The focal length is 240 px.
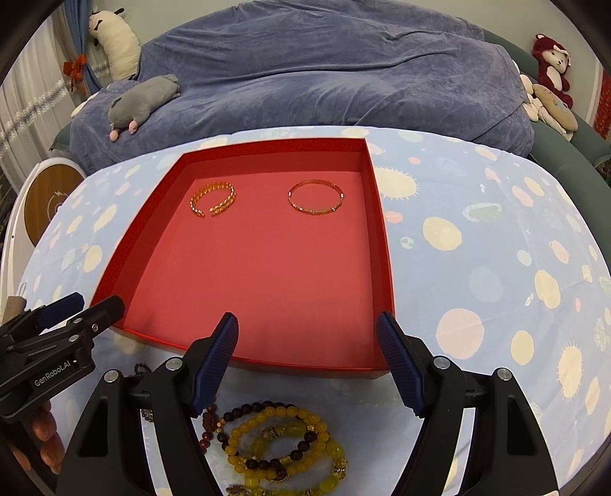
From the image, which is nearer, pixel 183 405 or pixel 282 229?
pixel 183 405

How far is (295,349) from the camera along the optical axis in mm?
164

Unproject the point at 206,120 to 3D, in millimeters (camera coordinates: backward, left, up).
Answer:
(-703, 365, 497)

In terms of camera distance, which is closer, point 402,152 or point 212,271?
point 212,271

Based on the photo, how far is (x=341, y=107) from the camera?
66.9 cm

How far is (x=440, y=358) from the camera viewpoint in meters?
0.073

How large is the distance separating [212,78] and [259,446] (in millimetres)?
1408

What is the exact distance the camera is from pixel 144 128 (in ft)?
2.355

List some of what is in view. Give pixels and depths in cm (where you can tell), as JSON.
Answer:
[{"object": "shallow red tray", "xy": [382, 229], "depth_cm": 16.1}, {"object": "gold open cuff bracelet", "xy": [213, 199]}, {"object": "thin gold bangle", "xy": [315, 197]}]

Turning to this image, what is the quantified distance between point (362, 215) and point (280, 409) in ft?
0.627

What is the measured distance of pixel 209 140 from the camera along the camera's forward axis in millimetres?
390

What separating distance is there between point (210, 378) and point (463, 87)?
118.4cm

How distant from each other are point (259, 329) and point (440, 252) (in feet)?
0.583

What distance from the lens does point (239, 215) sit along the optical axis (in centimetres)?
25.1

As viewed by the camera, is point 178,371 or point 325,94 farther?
point 325,94

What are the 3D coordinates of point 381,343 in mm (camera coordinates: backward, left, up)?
(-108, -37, -43)

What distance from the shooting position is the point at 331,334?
16.9cm

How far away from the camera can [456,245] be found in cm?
20.6
